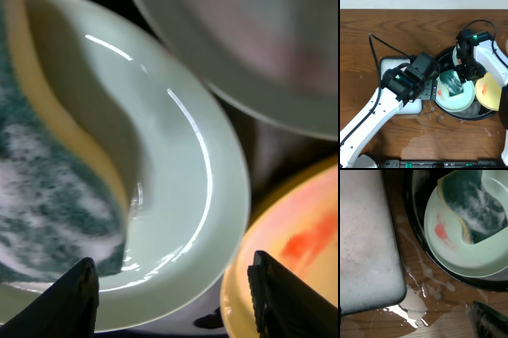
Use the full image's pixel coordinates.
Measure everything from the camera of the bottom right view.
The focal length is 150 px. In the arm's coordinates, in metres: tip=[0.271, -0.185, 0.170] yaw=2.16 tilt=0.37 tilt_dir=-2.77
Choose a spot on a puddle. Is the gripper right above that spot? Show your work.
Puddle: at (414, 305)
Where the gripper would land: (397, 266)
Offset right in the image ~ 0.031 m
Offset up in the image ~ -0.080 m
Image right, in the arm's axes = (cos(yaw), sin(yaw)) = (cos(2.16), sin(2.16)) = (-0.556, 0.831)
Image up, in the arm's axes = (-sin(yaw), cos(yaw)) = (-0.831, -0.556)
Move = offset right * image right + offset up * image up = 0.031 * (-0.556, 0.831) + (-0.080) * (-0.831, -0.556) = (0.049, 0.070) m
New position = tip + move = (0.271, -0.185) + (0.049, 0.070) = (0.320, -0.115) m
Distance to move = sqrt(0.049**2 + 0.070**2) = 0.085 m
Lined up (within 0.02 m)? 0.085 >= 0.02, so no
